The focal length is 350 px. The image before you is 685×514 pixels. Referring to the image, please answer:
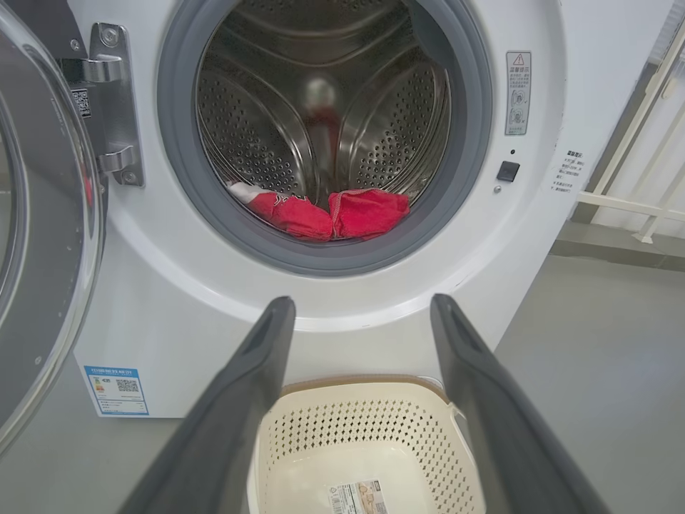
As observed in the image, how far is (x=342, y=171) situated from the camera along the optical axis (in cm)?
74.6

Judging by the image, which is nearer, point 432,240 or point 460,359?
point 460,359

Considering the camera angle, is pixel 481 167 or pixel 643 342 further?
pixel 643 342

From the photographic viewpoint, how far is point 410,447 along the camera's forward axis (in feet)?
1.843

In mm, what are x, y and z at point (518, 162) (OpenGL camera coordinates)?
(203, 109, -396)

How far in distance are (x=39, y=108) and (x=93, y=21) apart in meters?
0.169

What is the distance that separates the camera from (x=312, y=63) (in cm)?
65.1

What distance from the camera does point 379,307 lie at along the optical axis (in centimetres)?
48.2

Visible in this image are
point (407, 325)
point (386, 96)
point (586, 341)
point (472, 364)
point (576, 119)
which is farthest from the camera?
point (586, 341)

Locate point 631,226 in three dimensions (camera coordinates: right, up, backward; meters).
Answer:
(1.444, 0.154, -1.644)

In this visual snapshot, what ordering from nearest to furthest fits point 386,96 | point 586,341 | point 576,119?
point 576,119 → point 386,96 → point 586,341

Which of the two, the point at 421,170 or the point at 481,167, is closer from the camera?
the point at 481,167

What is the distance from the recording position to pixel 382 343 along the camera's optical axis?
0.497 meters

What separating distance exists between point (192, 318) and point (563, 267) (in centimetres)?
139.3

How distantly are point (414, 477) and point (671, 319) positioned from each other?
1.198 metres

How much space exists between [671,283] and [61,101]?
1.967 meters

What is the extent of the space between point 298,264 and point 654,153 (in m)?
1.740

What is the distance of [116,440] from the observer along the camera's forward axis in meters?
0.523

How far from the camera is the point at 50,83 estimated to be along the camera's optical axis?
173 mm

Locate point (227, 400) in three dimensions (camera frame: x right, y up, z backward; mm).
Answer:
(-23, -29, -71)

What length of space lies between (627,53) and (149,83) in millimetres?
459

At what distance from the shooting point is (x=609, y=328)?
1017 millimetres

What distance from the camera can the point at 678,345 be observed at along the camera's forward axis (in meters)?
0.993
